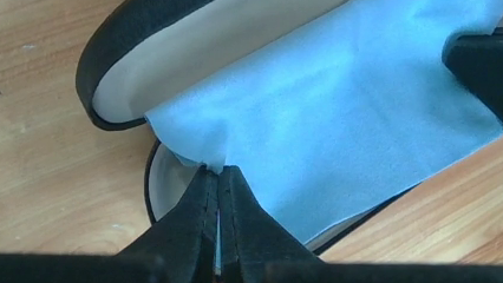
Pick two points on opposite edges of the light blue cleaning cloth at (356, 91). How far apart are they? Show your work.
Physical size ≈ 6.2 cm
Edge pixels: (317, 19), (408, 187)
Apparent size = √((408 − 317)² + (187 − 19)²) = 191 px
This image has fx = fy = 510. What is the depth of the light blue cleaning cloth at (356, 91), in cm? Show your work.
Depth = focal length × physical size ÷ apparent size = 510 × 6.2 ÷ 191 = 16.6 cm
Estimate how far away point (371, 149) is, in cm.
16.9
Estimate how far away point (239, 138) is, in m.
0.148
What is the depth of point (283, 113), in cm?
15.5
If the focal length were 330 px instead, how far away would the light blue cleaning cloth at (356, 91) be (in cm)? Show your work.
Depth = focal length × physical size ÷ apparent size = 330 × 6.2 ÷ 191 = 10.7 cm
